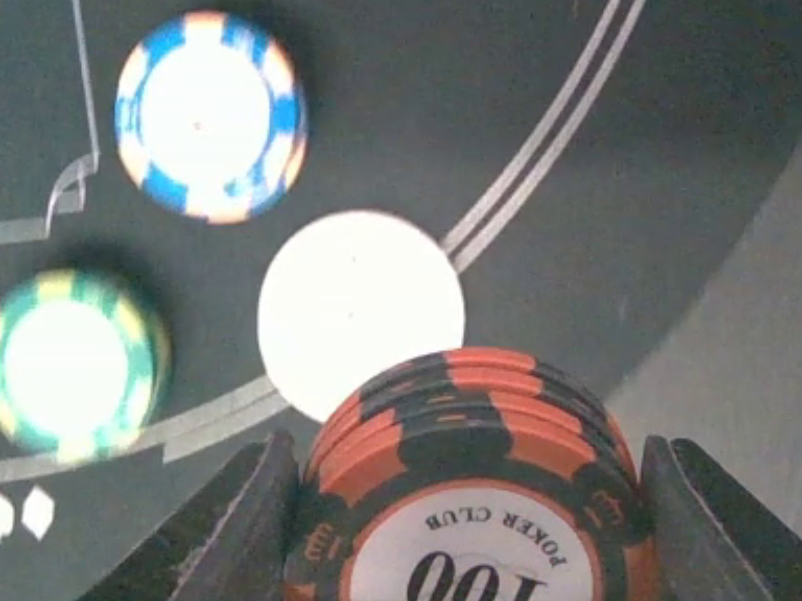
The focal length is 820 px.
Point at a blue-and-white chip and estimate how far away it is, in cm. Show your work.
Position in the image: (209, 103)
Edge pixels: (210, 13), (210, 222)
Size in the image = 222 - 13 = 209 px
Real size: about 4.5 cm
Distance = focal length * real size / size in the image = 820 * 4.5 / 209 = 17.7 cm
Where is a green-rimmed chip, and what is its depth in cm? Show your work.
Position in the image: (74, 353)
Edge pixels: (45, 451), (100, 276)
Size in the image = sqrt((100 - 45)^2 + (451 - 276)^2) = 183 px
Real size: about 4.2 cm
Distance = focal length * real size / size in the image = 820 * 4.2 / 183 = 18.8 cm
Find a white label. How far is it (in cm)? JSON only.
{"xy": [475, 593], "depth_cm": 8.7}
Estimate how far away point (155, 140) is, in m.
0.175
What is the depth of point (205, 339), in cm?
19.2
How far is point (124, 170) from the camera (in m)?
0.190
